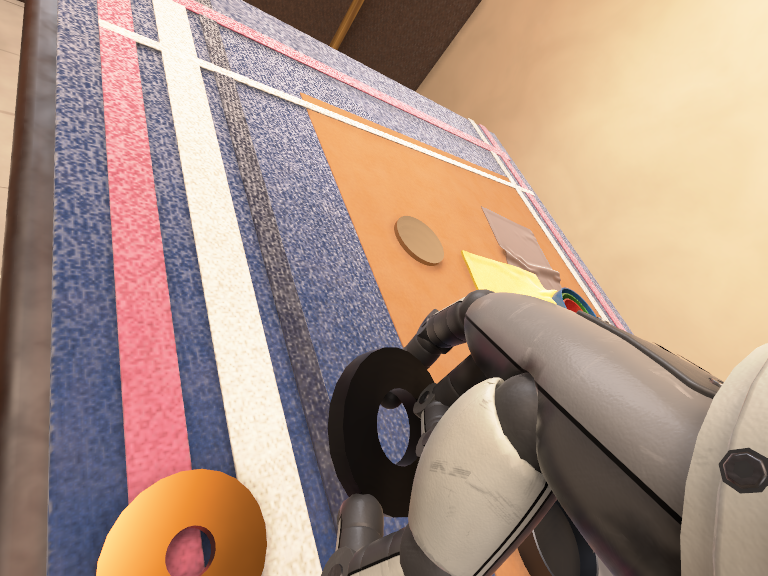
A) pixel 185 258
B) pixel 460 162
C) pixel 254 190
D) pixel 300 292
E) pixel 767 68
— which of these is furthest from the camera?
pixel 767 68

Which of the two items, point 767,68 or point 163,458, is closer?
point 163,458

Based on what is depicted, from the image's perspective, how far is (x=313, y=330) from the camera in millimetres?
430

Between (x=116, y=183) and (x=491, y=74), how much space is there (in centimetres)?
203.0

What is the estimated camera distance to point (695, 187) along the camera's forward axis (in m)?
1.351

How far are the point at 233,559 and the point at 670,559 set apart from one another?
295mm

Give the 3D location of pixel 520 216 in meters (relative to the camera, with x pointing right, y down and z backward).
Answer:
(0.364, -0.190, -1.052)

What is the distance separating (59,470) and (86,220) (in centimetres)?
21.1

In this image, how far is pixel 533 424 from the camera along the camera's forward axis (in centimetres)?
6.9

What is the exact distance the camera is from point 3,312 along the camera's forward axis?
0.289 meters

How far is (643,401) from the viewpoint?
0.056m

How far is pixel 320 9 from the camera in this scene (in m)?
1.807

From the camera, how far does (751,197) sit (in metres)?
1.245

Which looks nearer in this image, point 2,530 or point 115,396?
point 2,530

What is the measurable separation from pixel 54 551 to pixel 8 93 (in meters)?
1.549

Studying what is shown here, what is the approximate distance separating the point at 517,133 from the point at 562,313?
200.8 centimetres

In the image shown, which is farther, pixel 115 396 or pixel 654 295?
pixel 654 295

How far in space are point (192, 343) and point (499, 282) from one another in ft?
1.843

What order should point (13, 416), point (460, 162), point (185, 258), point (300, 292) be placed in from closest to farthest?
point (13, 416)
point (185, 258)
point (300, 292)
point (460, 162)

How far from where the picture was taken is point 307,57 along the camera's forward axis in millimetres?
815

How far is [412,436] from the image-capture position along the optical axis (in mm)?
149

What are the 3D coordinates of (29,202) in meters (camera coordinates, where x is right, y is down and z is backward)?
(-0.304, -0.073, -0.338)

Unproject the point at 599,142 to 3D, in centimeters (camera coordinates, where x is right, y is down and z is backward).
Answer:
(86.6, -58.5, -158.7)
